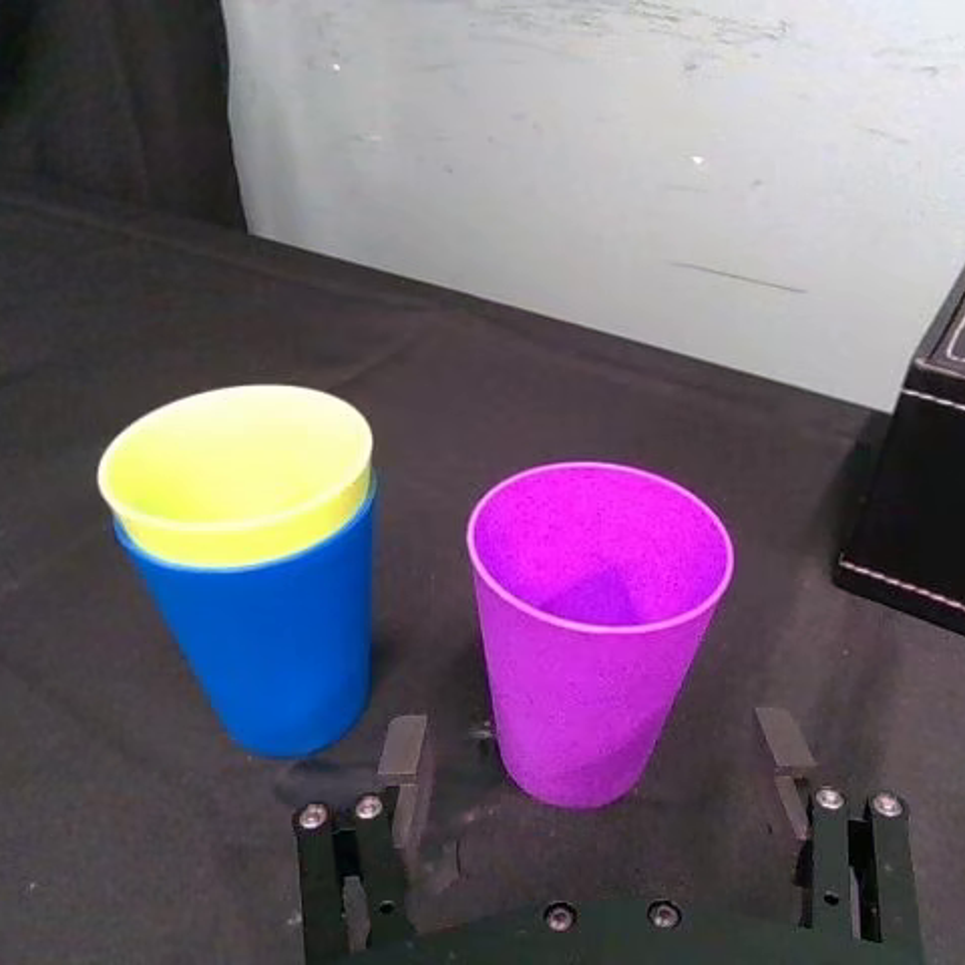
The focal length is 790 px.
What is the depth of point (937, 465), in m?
0.257
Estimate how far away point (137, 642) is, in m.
0.265
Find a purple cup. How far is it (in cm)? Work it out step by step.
Position in the image: (602, 561)
Edges: (588, 463), (635, 783)
Size in the image = sqrt((635 - 588)^2 + (783 - 463)^2) = 323 px
True size: about 9.1 cm
Distance from the camera = focal length * true size / size in the image = 790 * 9.1 / 323 = 22.3 cm
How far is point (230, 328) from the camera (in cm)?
46.2
